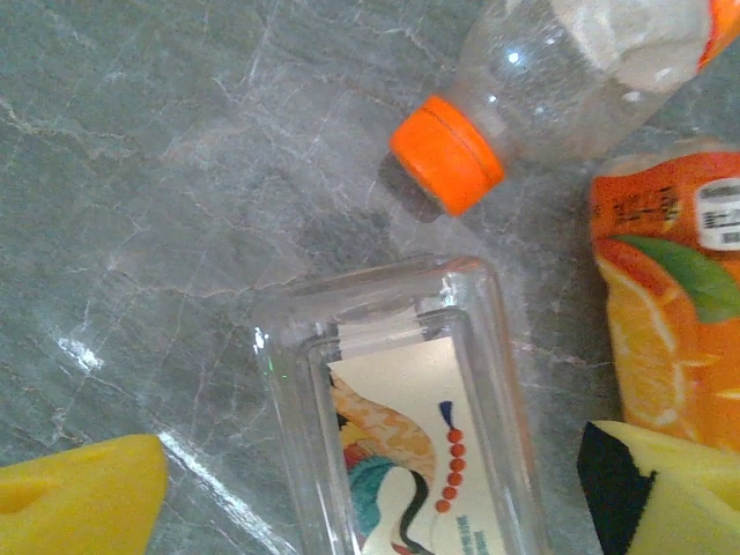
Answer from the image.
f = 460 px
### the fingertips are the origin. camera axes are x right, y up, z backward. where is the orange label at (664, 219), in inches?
(2.7, 1.9, -0.4)

